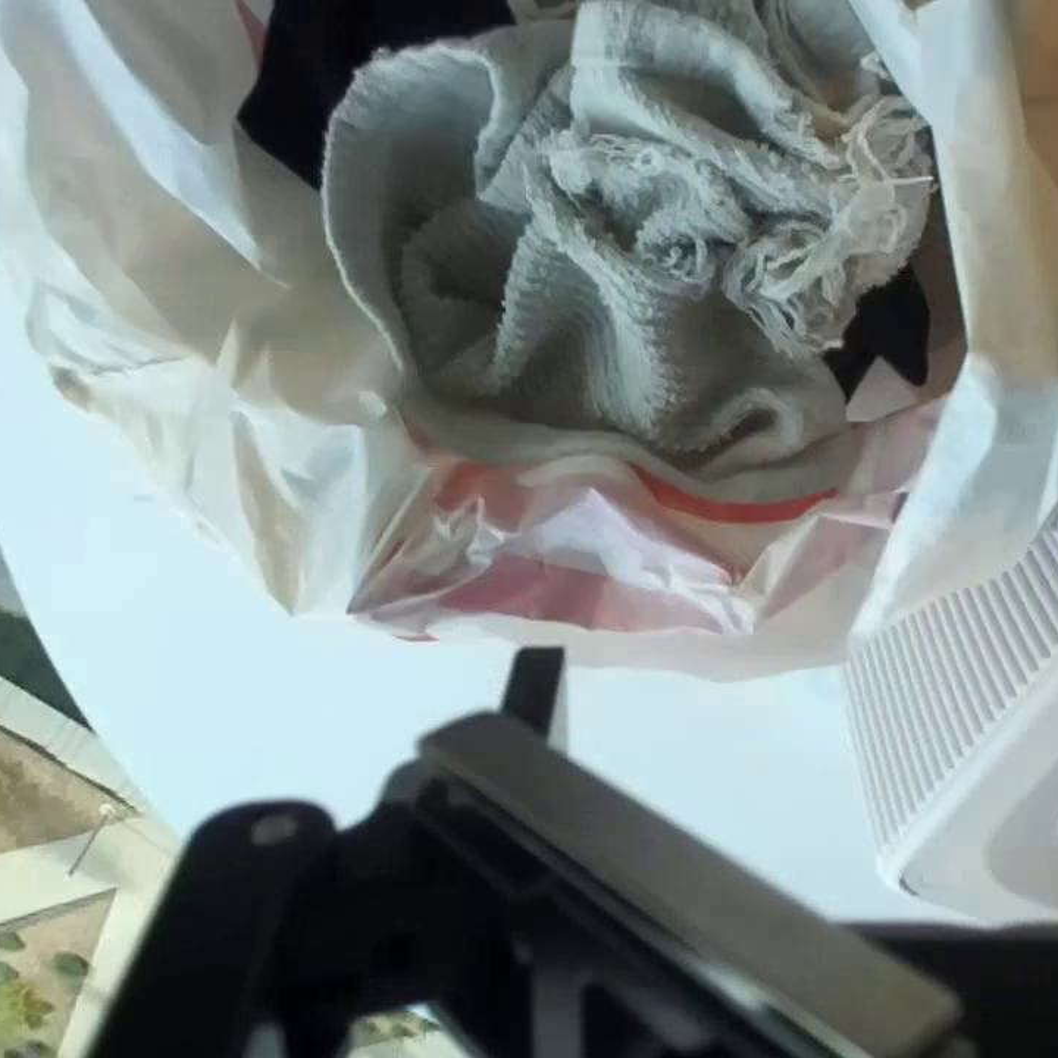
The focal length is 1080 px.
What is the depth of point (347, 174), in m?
0.289
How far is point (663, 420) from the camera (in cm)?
30.3
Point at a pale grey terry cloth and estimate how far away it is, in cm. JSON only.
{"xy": [628, 174], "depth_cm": 27.2}
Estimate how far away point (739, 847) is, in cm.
61.8
